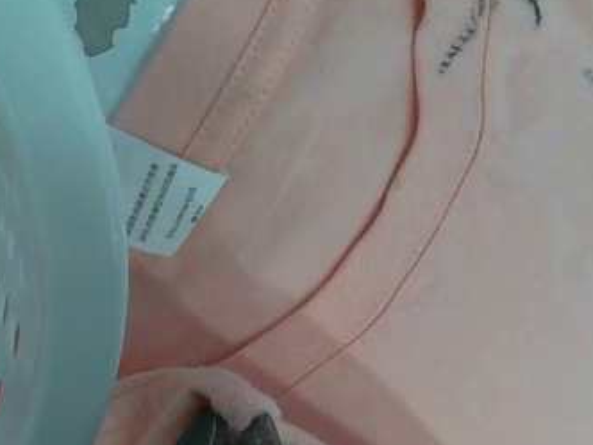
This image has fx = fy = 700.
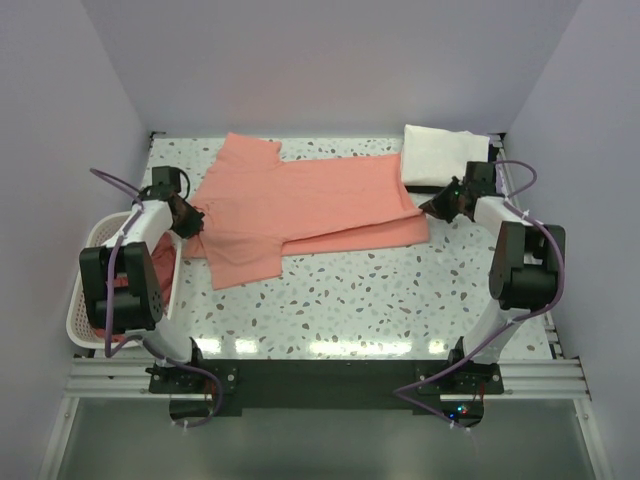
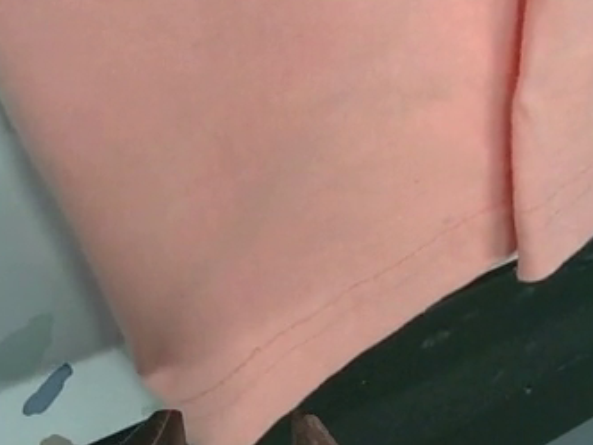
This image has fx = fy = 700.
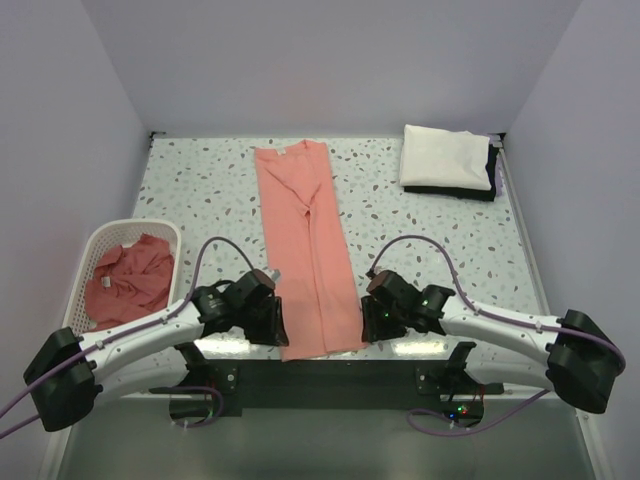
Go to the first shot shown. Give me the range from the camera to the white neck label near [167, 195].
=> The white neck label near [167, 195] lies at roughly 0.178 m from the camera.
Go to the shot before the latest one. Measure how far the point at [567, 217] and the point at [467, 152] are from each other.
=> The segment joining the point at [567, 217] and the point at [467, 152] has a length of 0.037 m.
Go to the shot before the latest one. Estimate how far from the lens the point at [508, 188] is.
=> The point at [508, 188] lies at roughly 0.199 m from the camera.
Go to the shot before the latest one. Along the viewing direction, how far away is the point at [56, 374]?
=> The point at [56, 374] has a depth from the camera of 0.159 m.
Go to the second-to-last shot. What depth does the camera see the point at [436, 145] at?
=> Relative to the camera, the point at [436, 145] sits at a depth of 0.181 m.
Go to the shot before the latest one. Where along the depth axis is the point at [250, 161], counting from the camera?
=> The point at [250, 161] appears at a camera distance of 0.154 m.
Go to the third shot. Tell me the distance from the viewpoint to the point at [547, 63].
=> By my estimate, the point at [547, 63] is 0.173 m from the camera.
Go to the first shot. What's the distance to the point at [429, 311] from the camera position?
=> The point at [429, 311] has a depth from the camera of 0.214 m.
